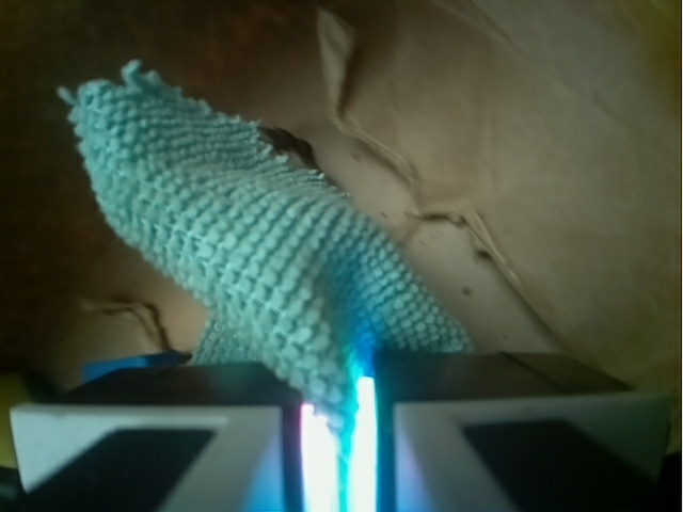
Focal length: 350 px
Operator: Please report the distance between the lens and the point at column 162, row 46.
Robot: Approx. 4 in
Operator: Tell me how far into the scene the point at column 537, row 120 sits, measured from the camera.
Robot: Approx. 4 in
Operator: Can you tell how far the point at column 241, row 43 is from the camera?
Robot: Approx. 5 in
